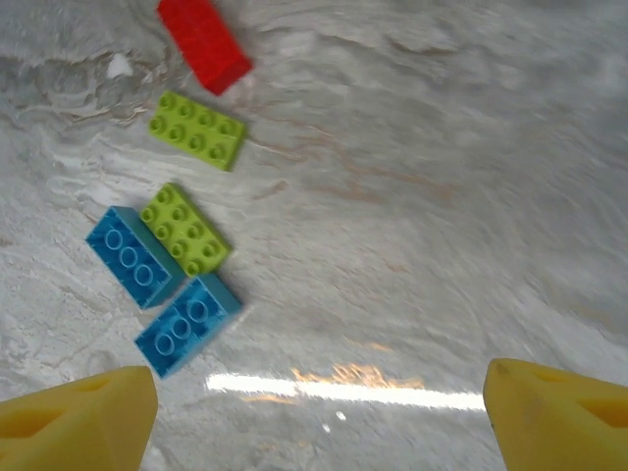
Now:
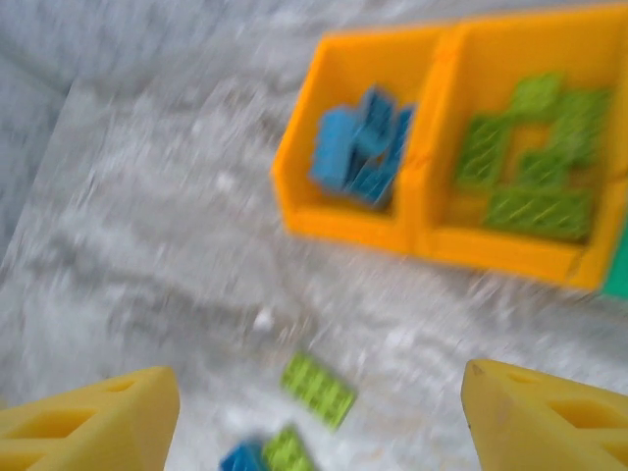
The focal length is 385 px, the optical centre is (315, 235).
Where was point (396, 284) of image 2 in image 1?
out of view
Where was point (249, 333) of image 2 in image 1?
[103, 88]
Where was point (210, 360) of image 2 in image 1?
[58, 137]
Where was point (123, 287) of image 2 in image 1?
out of view
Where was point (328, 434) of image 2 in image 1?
[218, 181]
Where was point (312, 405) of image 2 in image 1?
[192, 148]
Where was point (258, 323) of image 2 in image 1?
[113, 71]
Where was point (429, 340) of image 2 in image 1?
[331, 40]
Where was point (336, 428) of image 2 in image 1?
[226, 169]
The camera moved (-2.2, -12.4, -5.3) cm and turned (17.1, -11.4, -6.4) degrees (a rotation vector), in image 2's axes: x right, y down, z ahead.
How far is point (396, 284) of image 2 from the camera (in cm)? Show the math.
In image 1: out of view, so can't triangulate
Depth by eye ≈ 32.5 cm
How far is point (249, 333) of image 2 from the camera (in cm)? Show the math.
In image 1: (103, 88)
Lens distortion: small
With the camera's turn undone = (103, 88) rotated by (-17.1, 11.4, 6.4) degrees = (213, 200)
Shift in y = 200 - 333 = -133 px
Pixels from centre = 200 - 235 = -35 px
Depth = (focal length × move down - pixels from centre × move ahead) / shift = (385 × (-12.4) - (-35) × (-5.3)) / (-133) = (-4774 - 185.5) / (-133) = -4959.5 / (-133) = 37.3 cm
